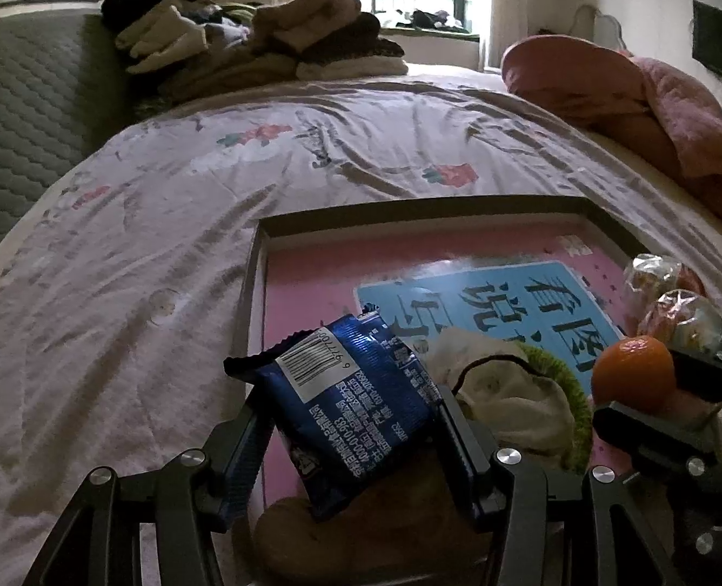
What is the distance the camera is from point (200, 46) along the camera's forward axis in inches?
29.80

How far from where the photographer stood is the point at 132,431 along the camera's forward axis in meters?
0.137

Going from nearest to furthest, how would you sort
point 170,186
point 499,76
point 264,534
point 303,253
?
point 264,534
point 303,253
point 170,186
point 499,76

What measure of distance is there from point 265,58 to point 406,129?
2.661 feet

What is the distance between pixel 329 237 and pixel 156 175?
11.90 inches

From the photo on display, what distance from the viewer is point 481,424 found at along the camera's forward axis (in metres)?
0.090

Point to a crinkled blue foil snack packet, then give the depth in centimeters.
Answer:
(354, 395), 9.9 centimeters

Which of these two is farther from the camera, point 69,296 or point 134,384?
point 69,296

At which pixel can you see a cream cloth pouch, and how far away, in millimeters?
(500, 390), 105 millimeters

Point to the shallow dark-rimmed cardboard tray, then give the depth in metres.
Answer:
(252, 282), 0.191 metres

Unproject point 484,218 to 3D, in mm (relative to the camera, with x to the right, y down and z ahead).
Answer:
(103, -62, 260)

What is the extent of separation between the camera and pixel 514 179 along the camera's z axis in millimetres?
345

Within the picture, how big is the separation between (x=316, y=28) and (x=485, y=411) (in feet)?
3.759

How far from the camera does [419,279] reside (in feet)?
0.719

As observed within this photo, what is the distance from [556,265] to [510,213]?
2.43 inches

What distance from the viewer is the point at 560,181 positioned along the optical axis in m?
0.347

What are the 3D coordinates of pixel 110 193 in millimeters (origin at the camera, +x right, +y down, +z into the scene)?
(-341, -142, 348)

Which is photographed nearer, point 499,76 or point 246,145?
point 246,145

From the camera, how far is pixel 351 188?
319mm

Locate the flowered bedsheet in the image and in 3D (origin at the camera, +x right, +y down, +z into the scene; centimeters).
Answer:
[144,217], at (-22.9, -8.3, 29.4)

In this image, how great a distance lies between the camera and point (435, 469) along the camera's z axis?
9.4 centimetres
